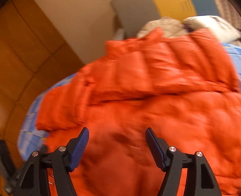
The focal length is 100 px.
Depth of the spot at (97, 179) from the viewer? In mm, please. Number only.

104

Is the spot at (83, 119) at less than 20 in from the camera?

yes

